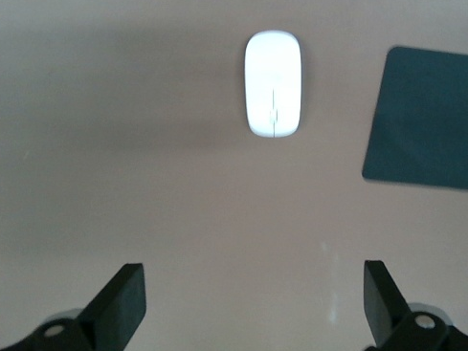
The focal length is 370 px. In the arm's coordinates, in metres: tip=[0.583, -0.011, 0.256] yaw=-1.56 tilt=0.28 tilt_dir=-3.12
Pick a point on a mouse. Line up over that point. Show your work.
Mouse: pixel (274, 82)
Where the gripper would land: (268, 101)
Gap right in the image ≈ 0.006 m
Gap up in the image ≈ 0.021 m
Image right, in the arm's axes = (cos(yaw), sin(yaw)) = (cos(-1.56), sin(-1.56)) = (0.011, -1.000)
Image up, in the arm's axes = (-sin(yaw), cos(yaw)) = (1.000, 0.011)
Move = gap right × image right + gap up × image up = 0.006 × (0.011, -1.000) + 0.021 × (1.000, 0.011) = (0.021, -0.006) m
Target = tip + move = (0.583, -0.011) + (0.021, -0.006) = (0.604, -0.017) m
Distance to move = √(0.021² + (-0.006)²) = 0.022 m
Lined up to begin with (within 0.02 m)? 0.022 ≥ 0.02, so no
